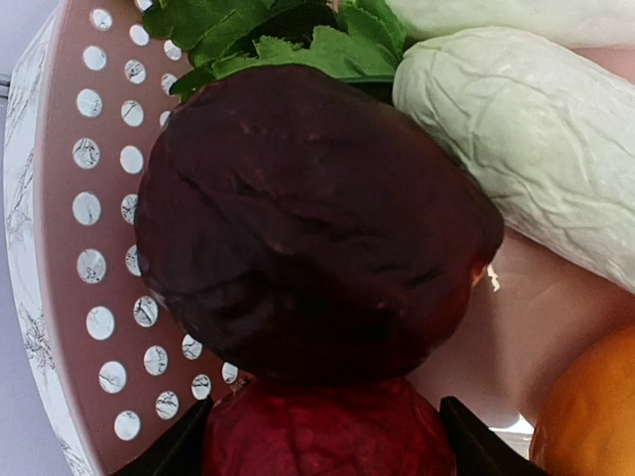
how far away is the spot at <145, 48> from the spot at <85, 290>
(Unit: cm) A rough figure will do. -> 8
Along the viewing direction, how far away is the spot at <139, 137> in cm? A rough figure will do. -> 9
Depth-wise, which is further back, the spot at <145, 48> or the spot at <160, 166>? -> spot at <145, 48>
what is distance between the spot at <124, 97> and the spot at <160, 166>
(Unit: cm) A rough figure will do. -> 4
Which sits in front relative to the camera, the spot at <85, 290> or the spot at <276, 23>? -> spot at <85, 290>
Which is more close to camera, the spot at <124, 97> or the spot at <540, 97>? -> spot at <540, 97>
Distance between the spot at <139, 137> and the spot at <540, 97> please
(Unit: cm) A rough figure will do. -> 10
